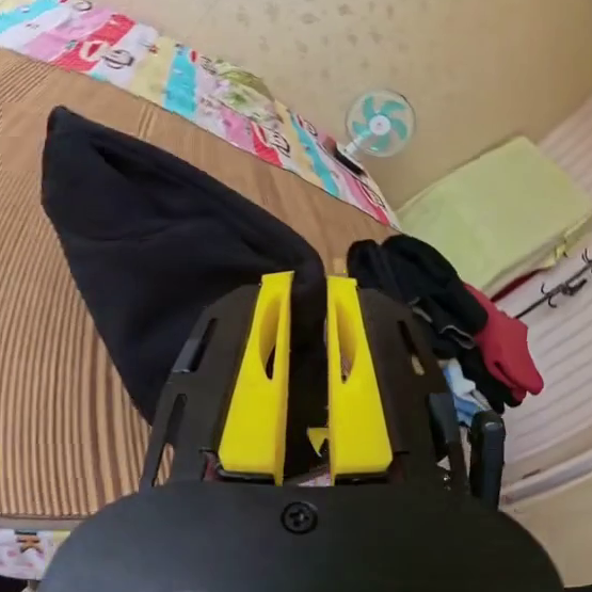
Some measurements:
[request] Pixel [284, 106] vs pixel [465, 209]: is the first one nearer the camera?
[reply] yes
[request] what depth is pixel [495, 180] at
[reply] 2.11 metres
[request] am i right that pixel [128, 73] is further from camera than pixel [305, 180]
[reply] no
